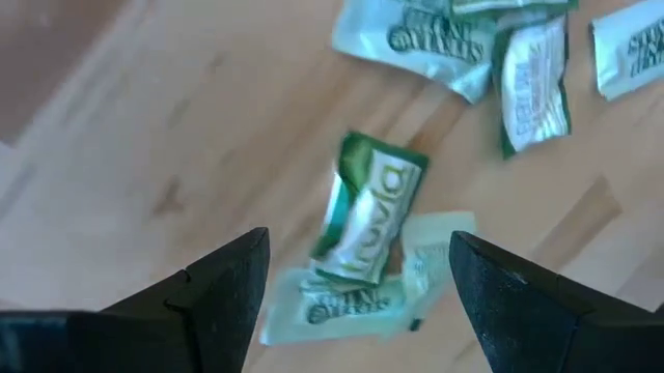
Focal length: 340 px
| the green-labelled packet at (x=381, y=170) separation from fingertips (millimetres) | 27 |
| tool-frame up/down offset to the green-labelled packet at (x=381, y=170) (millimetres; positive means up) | 22 |
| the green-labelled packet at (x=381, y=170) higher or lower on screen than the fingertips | higher |
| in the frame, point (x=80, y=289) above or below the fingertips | below |
